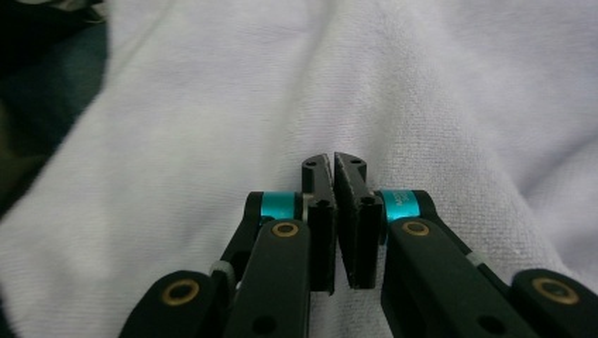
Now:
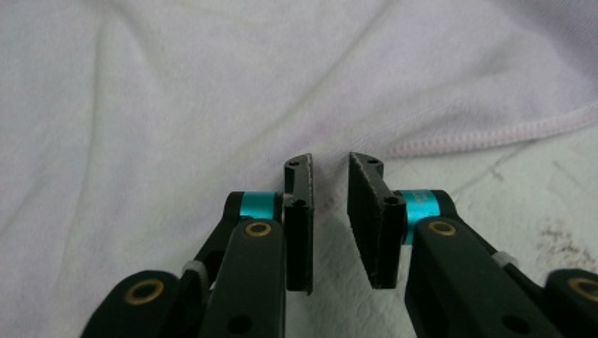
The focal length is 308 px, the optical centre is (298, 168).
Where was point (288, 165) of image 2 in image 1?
on the gripper
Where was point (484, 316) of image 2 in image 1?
on the gripper
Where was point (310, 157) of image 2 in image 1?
moved
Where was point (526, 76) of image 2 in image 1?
out of view
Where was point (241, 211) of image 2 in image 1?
on the gripper
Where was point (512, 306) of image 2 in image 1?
on the gripper
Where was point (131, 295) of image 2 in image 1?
on the gripper
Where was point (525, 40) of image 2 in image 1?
out of view
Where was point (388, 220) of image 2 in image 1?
on the gripper
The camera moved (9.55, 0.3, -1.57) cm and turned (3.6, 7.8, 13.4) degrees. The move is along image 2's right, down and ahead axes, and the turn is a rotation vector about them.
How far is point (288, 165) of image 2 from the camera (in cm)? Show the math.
Same point in image 1: it moves with the camera, so can't triangulate
Depth by eye ≈ 9.4 cm
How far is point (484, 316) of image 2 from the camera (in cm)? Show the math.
Same point in image 1: it moves with the camera, so can't triangulate
Depth by eye ≈ 4.7 cm
